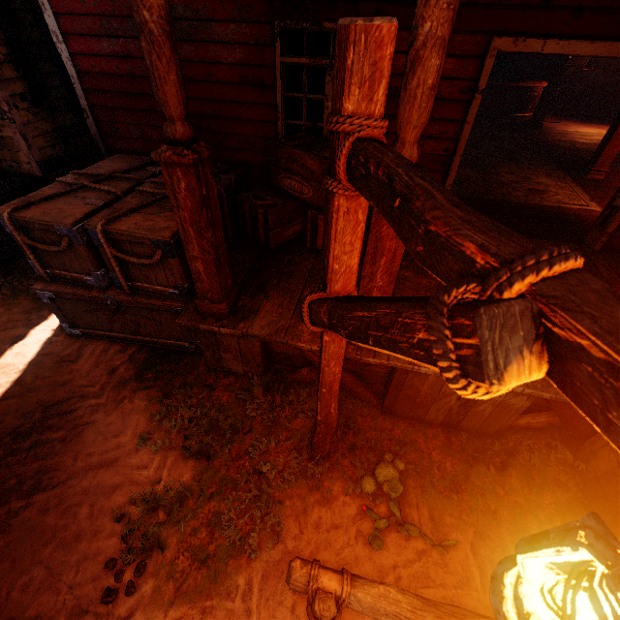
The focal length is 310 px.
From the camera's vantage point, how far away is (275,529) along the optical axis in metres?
2.81

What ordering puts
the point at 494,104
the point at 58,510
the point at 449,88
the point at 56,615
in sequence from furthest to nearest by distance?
1. the point at 494,104
2. the point at 449,88
3. the point at 58,510
4. the point at 56,615

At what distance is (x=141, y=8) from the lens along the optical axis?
5.85 ft

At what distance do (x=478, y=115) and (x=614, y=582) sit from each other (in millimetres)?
14120

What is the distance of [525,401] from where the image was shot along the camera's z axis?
2.98 metres

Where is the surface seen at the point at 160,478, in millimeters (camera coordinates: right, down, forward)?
(-1490, 1673, 3086)

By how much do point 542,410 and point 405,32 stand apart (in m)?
4.56

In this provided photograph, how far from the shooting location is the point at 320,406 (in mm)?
2482

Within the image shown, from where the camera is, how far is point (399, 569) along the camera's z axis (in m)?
2.64

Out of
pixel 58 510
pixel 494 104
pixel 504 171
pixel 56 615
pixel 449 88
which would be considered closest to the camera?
pixel 56 615

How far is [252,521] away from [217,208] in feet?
9.44

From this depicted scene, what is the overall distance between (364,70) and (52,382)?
4741mm

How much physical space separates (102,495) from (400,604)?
279 centimetres

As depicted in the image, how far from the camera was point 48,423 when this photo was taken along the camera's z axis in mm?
3479

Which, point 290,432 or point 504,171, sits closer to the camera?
point 290,432

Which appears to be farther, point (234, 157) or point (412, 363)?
point (234, 157)

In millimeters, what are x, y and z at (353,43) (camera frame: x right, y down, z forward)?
(137, -850, 987)

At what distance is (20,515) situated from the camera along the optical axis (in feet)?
9.32

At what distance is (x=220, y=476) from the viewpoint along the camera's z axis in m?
3.11

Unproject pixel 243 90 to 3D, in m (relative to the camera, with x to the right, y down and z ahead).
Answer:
(-0.93, -3.09, 4.36)

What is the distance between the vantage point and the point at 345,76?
41.4 inches

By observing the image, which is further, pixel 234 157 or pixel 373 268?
pixel 234 157

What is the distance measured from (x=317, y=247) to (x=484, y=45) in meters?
2.95
